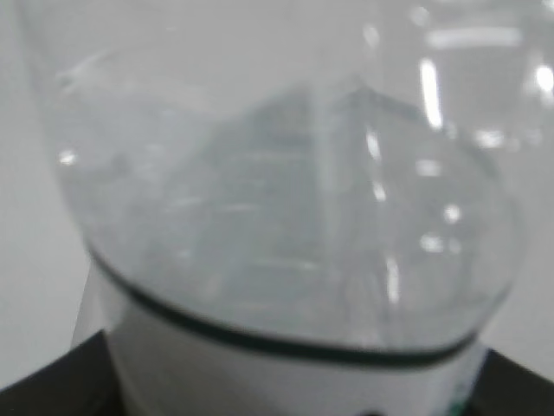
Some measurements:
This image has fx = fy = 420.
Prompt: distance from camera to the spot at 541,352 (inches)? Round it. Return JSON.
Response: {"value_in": 12}

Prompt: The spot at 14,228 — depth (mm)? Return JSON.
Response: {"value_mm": 353}

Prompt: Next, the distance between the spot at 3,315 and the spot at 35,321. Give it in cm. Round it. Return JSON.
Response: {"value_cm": 3}

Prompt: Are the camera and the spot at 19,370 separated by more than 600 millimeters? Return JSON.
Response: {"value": false}

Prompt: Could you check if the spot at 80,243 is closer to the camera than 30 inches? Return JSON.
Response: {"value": true}

